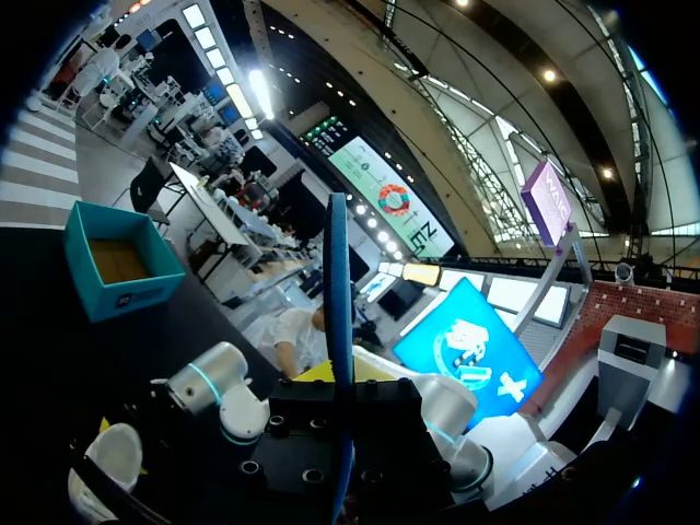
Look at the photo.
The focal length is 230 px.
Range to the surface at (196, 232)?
2.53 m.
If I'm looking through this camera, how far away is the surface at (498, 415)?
1.07 m.
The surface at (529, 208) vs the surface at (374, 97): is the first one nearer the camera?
Yes.
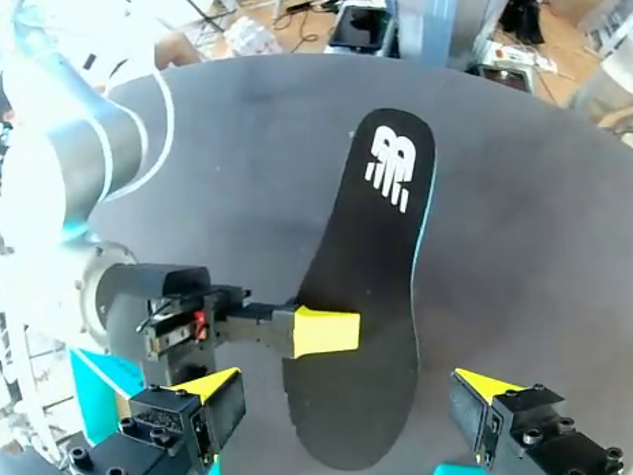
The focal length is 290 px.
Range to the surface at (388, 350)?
0.15 m.
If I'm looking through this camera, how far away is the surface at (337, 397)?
0.16 m.
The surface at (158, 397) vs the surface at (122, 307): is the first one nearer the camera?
Yes.
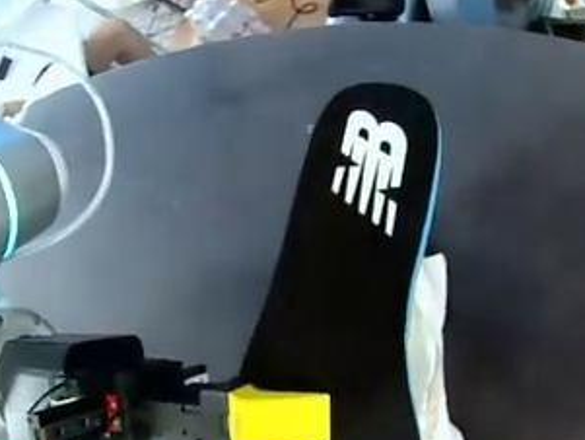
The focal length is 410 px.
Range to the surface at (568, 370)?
0.29 m.
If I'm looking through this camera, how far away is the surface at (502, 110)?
0.37 m.
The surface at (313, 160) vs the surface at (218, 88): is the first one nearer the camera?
Yes.
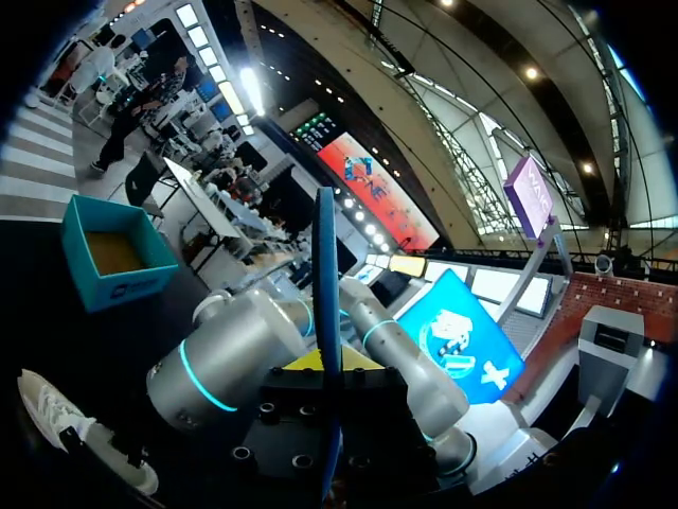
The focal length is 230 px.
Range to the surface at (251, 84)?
4.71 m.
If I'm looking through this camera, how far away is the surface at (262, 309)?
0.21 m.
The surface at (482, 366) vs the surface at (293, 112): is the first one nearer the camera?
Yes.
